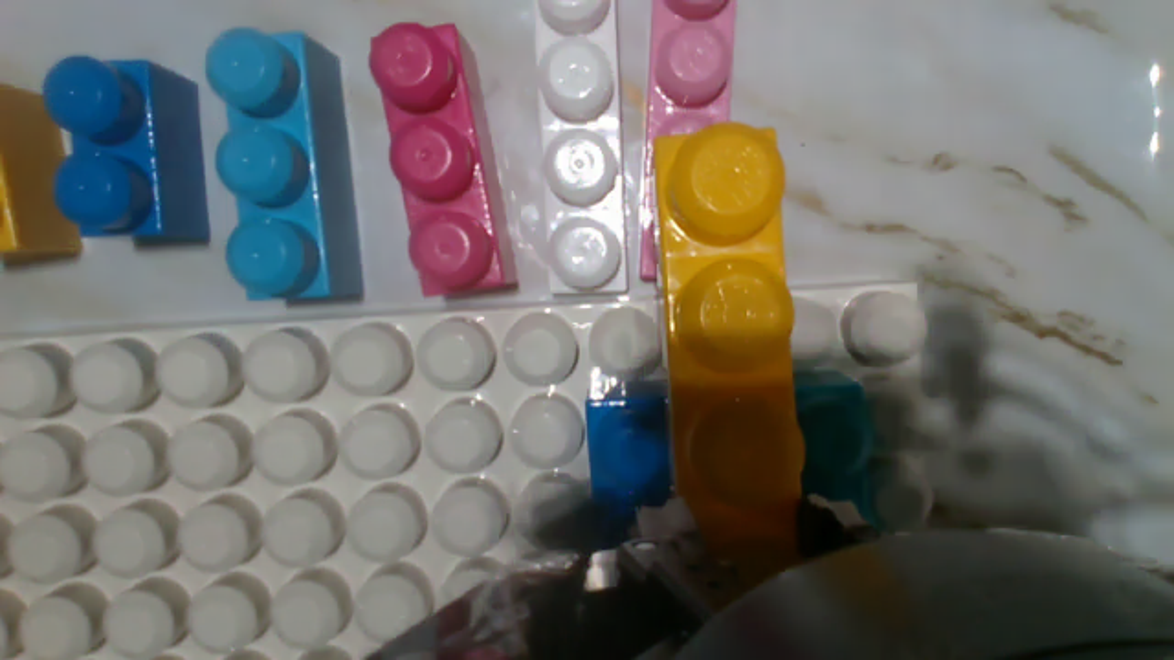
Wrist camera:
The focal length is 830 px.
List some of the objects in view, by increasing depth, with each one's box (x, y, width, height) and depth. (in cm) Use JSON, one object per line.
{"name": "blue toy brick", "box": [796, 372, 81, 154], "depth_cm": 27.6}
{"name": "blue toy brick", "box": [585, 383, 86, 163], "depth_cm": 27.8}
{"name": "light pink toy brick", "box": [369, 24, 146, 273], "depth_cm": 28.1}
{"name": "blue toy brick", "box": [207, 28, 154, 273], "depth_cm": 28.3}
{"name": "blue toy brick", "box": [44, 57, 165, 187], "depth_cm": 29.6}
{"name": "light pink toy brick", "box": [640, 0, 97, 280], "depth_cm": 29.7}
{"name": "white studded baseplate", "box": [536, 0, 91, 293], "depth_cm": 30.5}
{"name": "white studded baseplate", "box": [0, 301, 660, 359], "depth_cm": 30.8}

